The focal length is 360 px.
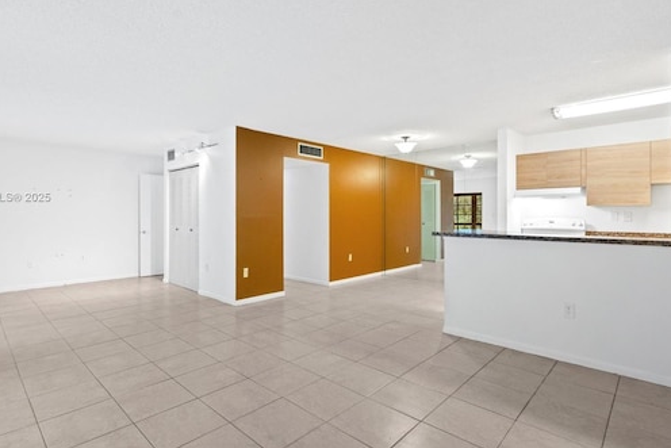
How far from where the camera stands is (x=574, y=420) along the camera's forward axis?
2.44m

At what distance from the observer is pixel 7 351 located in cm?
328

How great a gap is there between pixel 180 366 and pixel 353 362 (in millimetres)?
1488

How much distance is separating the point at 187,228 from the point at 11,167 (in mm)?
3100

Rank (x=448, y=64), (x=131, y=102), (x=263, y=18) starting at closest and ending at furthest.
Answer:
1. (x=263, y=18)
2. (x=448, y=64)
3. (x=131, y=102)

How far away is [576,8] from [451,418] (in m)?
2.62

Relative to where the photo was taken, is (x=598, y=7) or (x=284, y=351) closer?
(x=598, y=7)

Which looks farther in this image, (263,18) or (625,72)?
(625,72)

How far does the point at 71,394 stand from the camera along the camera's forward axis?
254 centimetres

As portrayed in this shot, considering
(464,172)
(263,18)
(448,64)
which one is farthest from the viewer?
(464,172)

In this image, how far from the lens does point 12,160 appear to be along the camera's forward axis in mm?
5584

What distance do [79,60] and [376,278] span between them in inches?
235

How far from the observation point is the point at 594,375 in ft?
10.2

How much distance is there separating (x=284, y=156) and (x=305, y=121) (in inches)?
43.9

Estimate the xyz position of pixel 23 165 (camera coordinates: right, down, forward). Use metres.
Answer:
(-5.39, -1.00, 5.69)

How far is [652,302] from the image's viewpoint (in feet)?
9.83

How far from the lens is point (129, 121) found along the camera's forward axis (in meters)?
4.43

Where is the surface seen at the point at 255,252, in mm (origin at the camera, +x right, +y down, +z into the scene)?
(-1217, 407, 5261)

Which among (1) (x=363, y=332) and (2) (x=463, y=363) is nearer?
(2) (x=463, y=363)

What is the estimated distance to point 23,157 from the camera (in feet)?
18.7

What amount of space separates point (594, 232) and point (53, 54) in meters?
6.56

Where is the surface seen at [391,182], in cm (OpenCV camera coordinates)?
(118, -94, 780)

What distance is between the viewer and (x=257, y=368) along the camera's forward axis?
303cm
